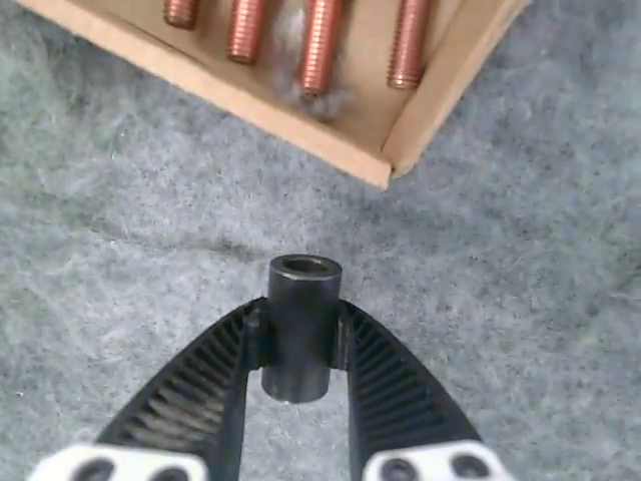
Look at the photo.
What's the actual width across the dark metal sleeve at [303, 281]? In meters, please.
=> roughly 0.018 m
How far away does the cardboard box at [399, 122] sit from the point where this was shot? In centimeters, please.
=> The camera is 13.9 cm from the cardboard box at [399, 122].
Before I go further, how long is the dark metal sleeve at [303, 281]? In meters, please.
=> I'd say 0.040 m.
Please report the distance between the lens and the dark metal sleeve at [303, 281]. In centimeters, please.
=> Approximately 11.6 cm.
